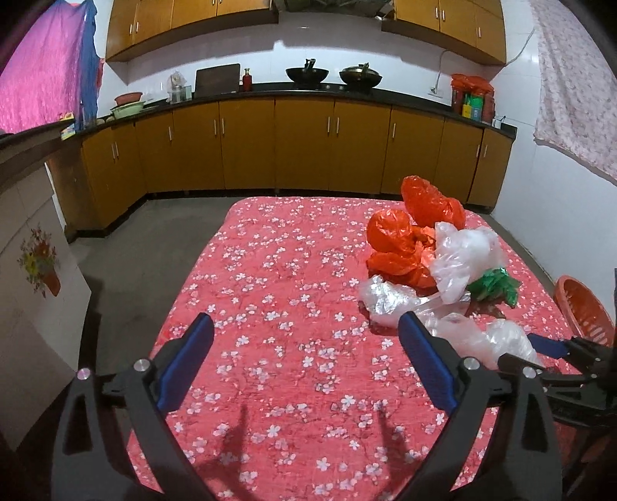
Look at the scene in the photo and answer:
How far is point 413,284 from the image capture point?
9.49 inches

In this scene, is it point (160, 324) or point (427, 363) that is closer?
point (427, 363)

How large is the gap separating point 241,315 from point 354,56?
216.3 cm

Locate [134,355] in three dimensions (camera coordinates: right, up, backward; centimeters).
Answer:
(-63.4, -37.9, -63.7)

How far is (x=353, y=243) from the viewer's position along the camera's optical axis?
0.333 meters

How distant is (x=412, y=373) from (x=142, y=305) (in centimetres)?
105.1

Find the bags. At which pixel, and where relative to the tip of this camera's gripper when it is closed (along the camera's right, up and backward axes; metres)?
(429, 250), offset (0.133, 0.037, -0.103)

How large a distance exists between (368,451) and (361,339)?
0.105 m

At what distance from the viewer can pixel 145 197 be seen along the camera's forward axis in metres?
1.692

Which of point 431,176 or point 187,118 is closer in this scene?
point 187,118

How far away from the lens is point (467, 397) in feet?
0.162

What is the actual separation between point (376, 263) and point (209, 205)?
1588mm

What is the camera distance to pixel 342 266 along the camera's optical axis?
292mm

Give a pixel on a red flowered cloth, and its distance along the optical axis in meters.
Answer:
[285,293], 0.252 meters

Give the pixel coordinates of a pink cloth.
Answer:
(42, 77)

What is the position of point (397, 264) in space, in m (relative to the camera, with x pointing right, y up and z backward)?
(0.097, -0.014, -0.241)

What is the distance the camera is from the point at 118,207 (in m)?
1.303

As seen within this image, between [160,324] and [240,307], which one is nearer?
[240,307]

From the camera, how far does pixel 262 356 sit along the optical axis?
0.188m

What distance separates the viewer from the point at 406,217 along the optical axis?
0.254 meters
